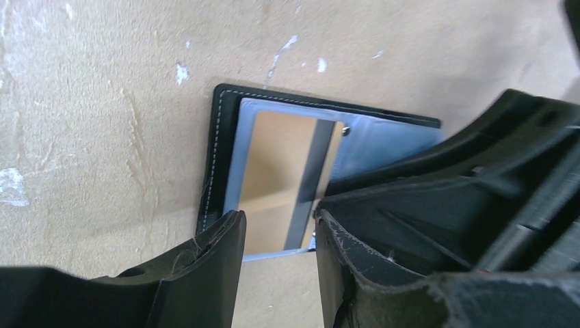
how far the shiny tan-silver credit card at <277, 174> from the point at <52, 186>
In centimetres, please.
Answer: 10.3
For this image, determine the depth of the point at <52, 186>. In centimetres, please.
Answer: 12.5
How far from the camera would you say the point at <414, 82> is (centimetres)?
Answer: 18.8
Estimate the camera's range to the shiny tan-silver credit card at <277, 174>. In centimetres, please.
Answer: 16.4
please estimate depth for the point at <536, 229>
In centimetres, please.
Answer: 12.0
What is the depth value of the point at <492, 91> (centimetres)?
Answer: 22.5
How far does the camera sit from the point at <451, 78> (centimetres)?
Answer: 20.1
